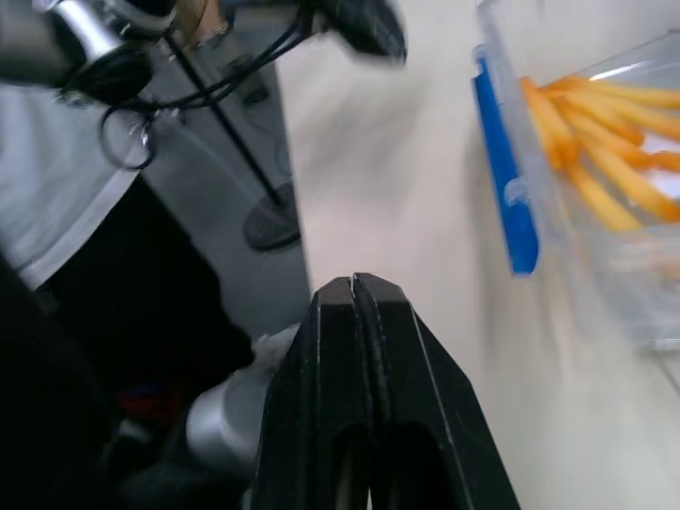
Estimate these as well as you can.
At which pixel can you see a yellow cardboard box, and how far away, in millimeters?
I'd need a view that shows the yellow cardboard box, and this one doesn't.
The point at (480, 354) and the point at (341, 174): which of them is farther from the lens?
The point at (341, 174), it's more distant.
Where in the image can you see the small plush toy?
I can't see the small plush toy here.
